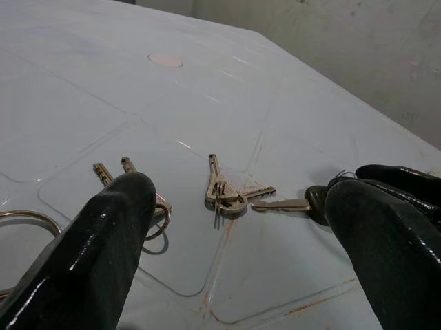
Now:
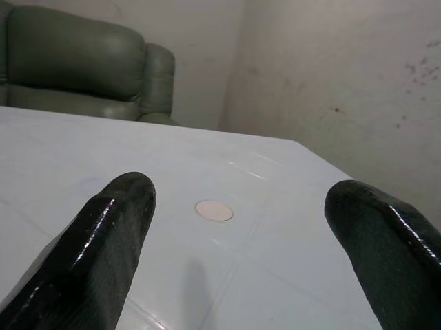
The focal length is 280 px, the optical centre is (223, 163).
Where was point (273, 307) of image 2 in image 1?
[205, 111]
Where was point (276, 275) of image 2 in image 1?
[213, 98]
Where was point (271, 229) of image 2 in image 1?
[216, 77]
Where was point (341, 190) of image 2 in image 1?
on the gripper
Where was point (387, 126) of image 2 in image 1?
[346, 15]
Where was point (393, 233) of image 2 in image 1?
on the gripper
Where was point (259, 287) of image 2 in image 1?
[196, 101]
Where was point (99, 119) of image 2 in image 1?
out of view
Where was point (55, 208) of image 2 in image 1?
[9, 38]
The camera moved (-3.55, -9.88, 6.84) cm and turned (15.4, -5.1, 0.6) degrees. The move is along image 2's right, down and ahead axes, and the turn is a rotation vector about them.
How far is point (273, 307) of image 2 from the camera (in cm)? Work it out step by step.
In image 1: (205, 111)
Lens distortion: small
Without the rotation = (205, 111) rotated by (-15.4, 5.1, -0.6) degrees = (230, 187)
Shift in y = 187 - 307 = -120 px
Pixels from centre = 187 - 163 = 24 px
Depth = (focal length * move down - pixels from centre * move ahead) / shift = (280 * (-9.88) - 24 * 6.84) / (-120) = (-2766.4 - 164.16) / (-120) = -2930.56 / (-120) = 24.4 cm
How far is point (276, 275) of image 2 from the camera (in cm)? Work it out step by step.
In image 1: (213, 98)
Lens distortion: small
Without the rotation = (213, 98) rotated by (-15.4, 5.1, -0.6) degrees = (238, 174)
Shift in y = 174 - 275 = -101 px
Pixels from centre = 174 - 163 = 11 px
Depth = (focal length * move down - pixels from centre * move ahead) / shift = (280 * (-9.88) - 11 * 6.84) / (-101) = (-2766.4 - 75.24) / (-101) = -2841.64 / (-101) = 28.1 cm
